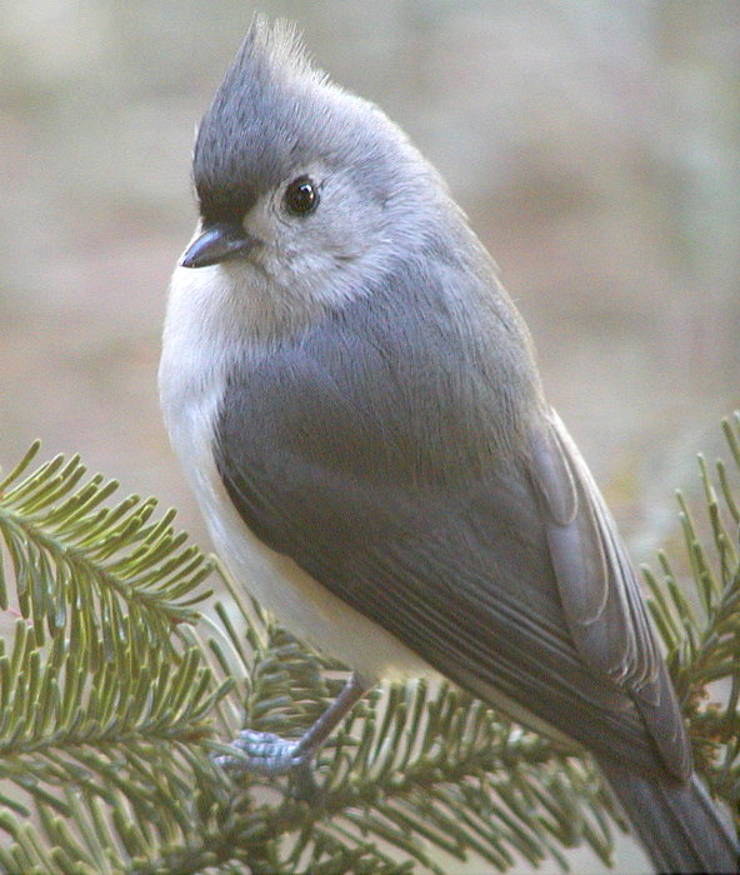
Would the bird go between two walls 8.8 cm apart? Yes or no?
Yes
